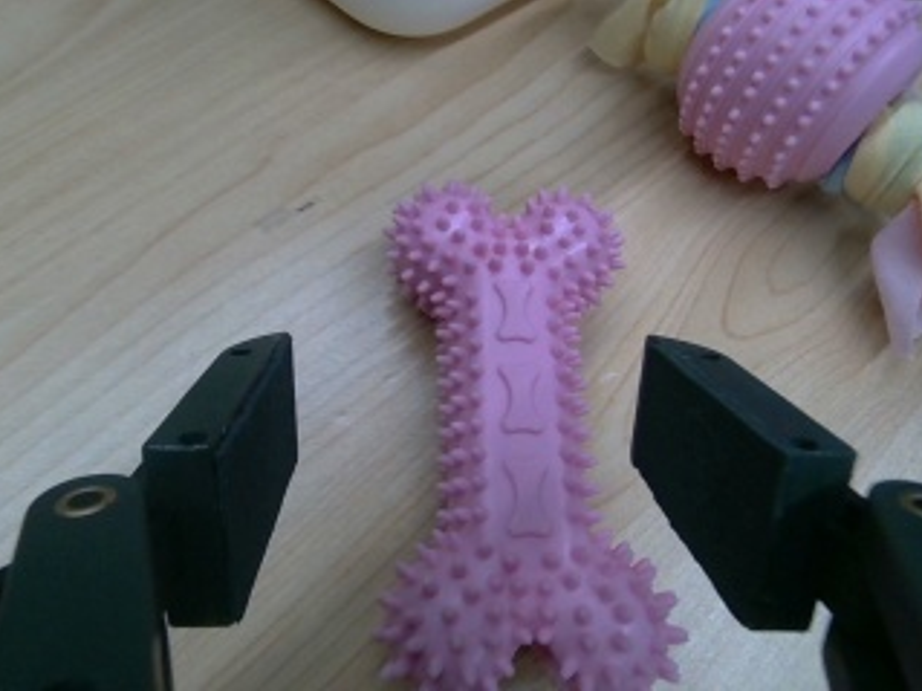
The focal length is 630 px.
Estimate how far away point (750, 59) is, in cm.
15.8
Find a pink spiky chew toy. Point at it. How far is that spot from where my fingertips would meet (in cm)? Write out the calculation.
Where the fingertips would meet: pixel (461, 386), depth ≈ 11.4 cm
Pink spiky chew toy: pixel (515, 582), depth ≈ 11.5 cm
Ahead = object depth − fingertip depth = 11.5 − 11.4 = 0.1 cm
Right of the fingertips ≈ 1.0 cm
Down from the fingertips ≈ 3.6 cm
Straight-line distance = √(ahead² + right² + down²) = √(0.1² + 1.0² + 3.6²) = 3.7 cm
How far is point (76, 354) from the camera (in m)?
0.160
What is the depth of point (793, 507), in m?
0.068
